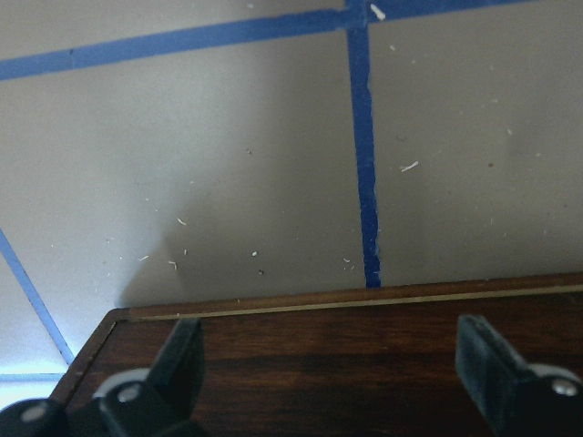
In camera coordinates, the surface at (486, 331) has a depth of 125 mm.
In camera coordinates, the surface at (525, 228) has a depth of 238 mm.
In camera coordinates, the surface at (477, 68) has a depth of 198 mm.
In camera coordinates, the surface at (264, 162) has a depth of 232 mm.
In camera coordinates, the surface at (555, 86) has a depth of 199 mm.
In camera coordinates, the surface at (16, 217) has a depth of 265 mm.
